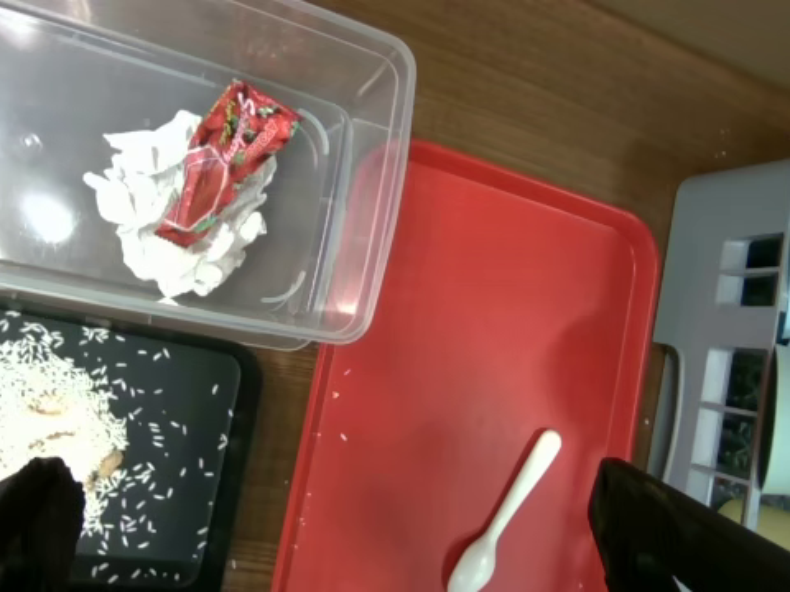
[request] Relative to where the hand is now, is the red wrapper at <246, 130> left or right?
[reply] Pretty sure it's left.
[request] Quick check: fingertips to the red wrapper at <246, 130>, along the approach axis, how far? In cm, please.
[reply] Something like 30.6 cm.
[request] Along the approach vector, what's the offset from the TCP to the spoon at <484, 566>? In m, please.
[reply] Still 0.216 m.
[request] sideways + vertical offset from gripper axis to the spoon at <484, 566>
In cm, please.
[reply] Go 11.9 cm right and 30.7 cm down.
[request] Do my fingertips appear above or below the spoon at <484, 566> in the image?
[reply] The fingertips appear above the spoon at <484, 566> in the image.
